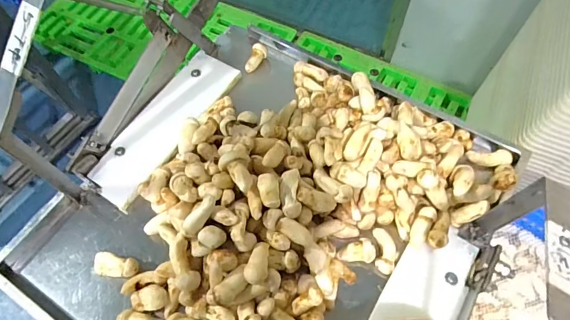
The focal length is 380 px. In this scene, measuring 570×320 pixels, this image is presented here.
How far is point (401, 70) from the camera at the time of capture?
62.47 inches

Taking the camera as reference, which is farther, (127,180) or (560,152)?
(560,152)

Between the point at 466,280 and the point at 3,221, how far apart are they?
1.413 m

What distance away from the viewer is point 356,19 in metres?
1.682

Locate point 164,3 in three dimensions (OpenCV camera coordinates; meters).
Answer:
(-0.185, -0.240, 0.589)

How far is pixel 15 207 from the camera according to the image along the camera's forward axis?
1.304 m

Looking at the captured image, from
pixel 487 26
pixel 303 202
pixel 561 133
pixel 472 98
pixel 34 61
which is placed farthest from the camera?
pixel 472 98

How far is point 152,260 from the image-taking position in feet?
1.867

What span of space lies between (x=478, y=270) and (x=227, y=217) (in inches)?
13.68

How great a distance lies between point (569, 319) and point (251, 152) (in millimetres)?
420

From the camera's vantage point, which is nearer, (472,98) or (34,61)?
(34,61)

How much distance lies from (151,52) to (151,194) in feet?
0.759

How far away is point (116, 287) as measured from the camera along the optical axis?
54.9 centimetres

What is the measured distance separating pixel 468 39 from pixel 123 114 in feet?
4.134

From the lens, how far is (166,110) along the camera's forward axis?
0.671 m

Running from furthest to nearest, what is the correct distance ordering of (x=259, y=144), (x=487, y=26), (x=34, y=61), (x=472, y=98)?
(x=472, y=98)
(x=487, y=26)
(x=34, y=61)
(x=259, y=144)

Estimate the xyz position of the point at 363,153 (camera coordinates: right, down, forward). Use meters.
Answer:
(0.117, -0.009, 0.568)

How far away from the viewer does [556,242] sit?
0.322 metres

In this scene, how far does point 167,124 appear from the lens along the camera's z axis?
666 millimetres

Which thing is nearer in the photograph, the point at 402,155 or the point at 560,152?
the point at 402,155

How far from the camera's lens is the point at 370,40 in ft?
5.538

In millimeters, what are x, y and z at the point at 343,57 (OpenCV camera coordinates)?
(247, -433, 1620)

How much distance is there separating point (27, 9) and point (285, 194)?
366 mm
